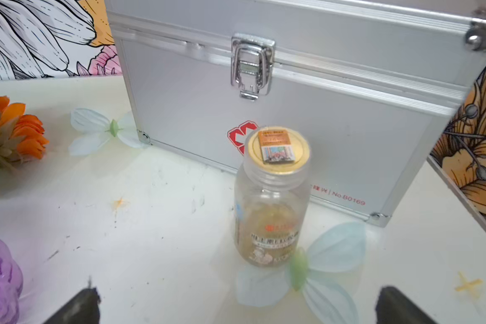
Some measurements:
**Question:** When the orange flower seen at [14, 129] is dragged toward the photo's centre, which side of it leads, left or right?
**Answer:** Right

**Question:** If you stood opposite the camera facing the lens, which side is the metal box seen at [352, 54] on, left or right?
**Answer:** Left

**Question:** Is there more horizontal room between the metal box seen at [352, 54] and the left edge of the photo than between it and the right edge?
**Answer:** Yes

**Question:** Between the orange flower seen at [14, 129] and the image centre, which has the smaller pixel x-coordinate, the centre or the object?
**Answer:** The object

